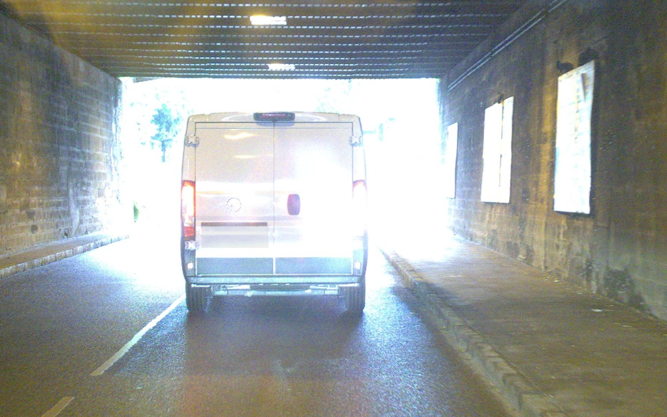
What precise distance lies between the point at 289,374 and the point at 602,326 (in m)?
3.37

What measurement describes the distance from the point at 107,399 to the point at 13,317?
5420 mm

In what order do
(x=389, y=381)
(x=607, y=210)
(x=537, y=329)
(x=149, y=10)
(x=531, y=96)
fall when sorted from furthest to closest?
(x=149, y=10) > (x=531, y=96) > (x=607, y=210) > (x=537, y=329) > (x=389, y=381)

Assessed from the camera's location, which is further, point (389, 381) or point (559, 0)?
point (559, 0)

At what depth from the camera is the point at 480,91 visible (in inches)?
1157

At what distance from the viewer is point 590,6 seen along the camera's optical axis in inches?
658

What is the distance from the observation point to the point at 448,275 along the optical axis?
1770cm

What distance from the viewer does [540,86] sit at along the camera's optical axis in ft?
67.8

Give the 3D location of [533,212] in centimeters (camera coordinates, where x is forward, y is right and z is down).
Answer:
(2078, 316, 7)

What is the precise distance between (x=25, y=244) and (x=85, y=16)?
483 centimetres

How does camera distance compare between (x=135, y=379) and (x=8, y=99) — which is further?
(x=8, y=99)

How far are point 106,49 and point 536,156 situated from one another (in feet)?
45.6

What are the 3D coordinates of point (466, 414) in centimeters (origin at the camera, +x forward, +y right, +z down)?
(843, 85, 132)

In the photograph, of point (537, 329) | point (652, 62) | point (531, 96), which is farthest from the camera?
point (531, 96)

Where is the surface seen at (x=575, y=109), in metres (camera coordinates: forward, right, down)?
(17.05, 3.14, -1.28)

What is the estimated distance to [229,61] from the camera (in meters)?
32.8

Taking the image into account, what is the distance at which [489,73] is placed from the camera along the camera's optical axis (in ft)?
90.5

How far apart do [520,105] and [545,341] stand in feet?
39.5

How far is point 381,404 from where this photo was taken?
28.9 ft

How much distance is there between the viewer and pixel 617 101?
48.6ft

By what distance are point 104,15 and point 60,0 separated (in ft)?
9.82

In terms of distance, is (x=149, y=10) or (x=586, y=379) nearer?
(x=586, y=379)

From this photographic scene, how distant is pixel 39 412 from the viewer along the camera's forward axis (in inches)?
336
